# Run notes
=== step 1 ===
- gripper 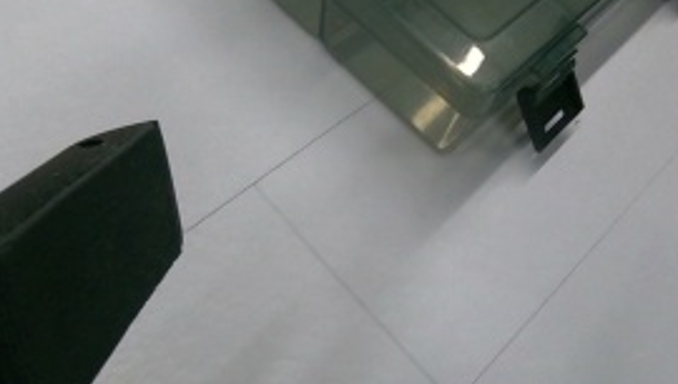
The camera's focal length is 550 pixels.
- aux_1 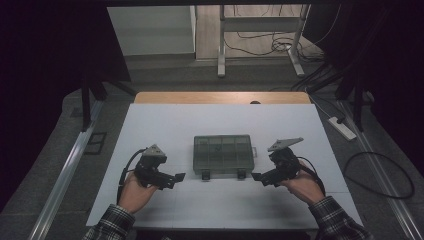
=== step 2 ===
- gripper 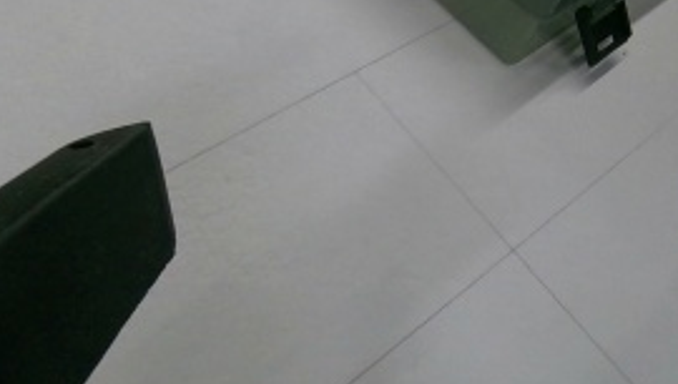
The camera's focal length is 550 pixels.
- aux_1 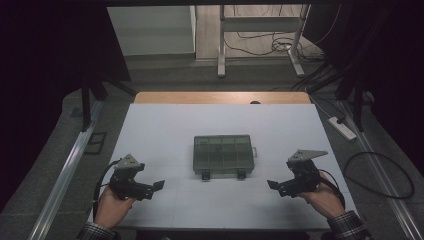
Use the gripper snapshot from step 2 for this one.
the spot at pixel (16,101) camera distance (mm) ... 203
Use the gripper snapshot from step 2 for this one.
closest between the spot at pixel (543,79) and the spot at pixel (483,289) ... spot at pixel (483,289)
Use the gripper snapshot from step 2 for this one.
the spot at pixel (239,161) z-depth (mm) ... 198
